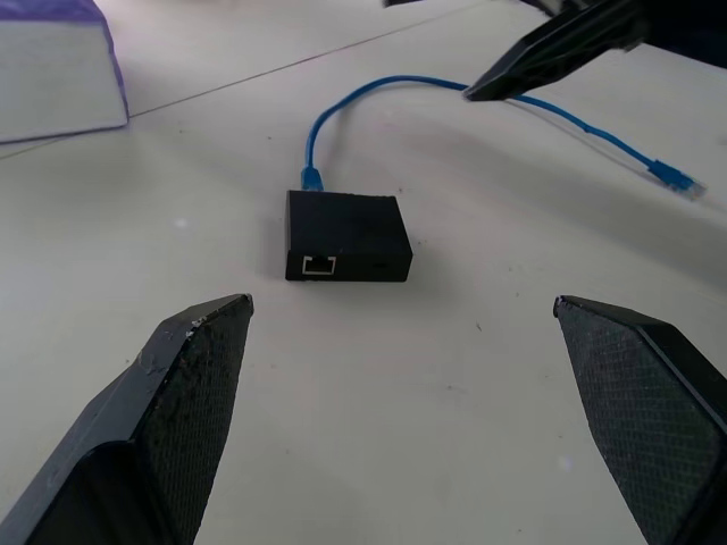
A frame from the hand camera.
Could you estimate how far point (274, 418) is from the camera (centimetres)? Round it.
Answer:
Approx. 12 centimetres.
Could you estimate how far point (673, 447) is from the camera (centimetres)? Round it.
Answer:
Approx. 6 centimetres.
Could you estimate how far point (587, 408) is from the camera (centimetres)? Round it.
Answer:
Approx. 9 centimetres.
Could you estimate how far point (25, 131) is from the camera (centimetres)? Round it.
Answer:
Approx. 20 centimetres.
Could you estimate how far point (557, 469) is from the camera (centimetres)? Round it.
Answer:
Approx. 13 centimetres.
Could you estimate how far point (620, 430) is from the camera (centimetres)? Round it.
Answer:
Approx. 8 centimetres.
